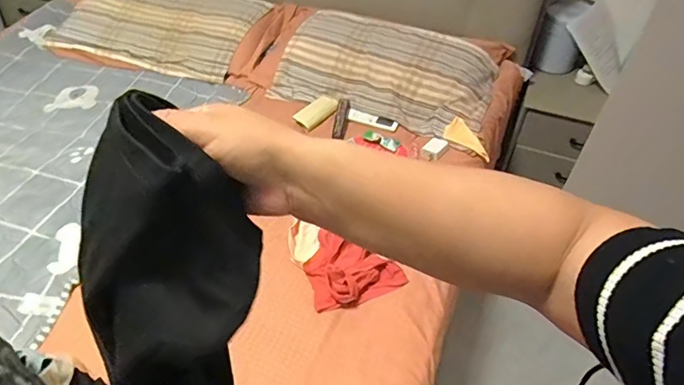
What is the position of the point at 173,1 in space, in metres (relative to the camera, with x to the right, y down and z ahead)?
(-0.659, -0.749, 1.890)

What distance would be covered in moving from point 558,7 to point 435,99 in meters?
0.615

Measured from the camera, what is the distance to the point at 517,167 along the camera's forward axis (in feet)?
6.031

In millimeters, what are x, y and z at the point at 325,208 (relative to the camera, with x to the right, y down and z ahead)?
(-11, 10, 325)

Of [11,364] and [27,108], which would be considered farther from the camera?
[27,108]

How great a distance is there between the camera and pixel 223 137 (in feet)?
0.994

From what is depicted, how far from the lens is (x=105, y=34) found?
1.800 m

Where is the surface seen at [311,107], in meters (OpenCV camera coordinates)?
(-0.096, -0.265, 1.517)

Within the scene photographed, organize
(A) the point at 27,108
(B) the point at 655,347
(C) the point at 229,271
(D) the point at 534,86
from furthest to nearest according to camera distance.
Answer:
(D) the point at 534,86 > (A) the point at 27,108 > (C) the point at 229,271 > (B) the point at 655,347

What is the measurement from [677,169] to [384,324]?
760 mm

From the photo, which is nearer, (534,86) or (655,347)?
(655,347)

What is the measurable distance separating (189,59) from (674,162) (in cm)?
146.4

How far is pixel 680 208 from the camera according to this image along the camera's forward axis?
1.196m

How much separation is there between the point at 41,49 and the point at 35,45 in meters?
0.039

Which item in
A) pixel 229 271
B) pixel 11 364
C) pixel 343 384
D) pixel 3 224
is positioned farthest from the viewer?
pixel 3 224

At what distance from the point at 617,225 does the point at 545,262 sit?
2.13 inches

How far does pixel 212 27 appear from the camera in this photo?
1731mm

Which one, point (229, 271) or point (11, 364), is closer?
point (229, 271)

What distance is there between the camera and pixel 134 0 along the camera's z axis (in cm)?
189.3

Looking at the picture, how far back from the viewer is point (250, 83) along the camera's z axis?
161.6 centimetres

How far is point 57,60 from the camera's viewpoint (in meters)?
1.750

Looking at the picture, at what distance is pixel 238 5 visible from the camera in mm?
1843

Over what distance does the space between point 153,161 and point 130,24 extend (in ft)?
5.889
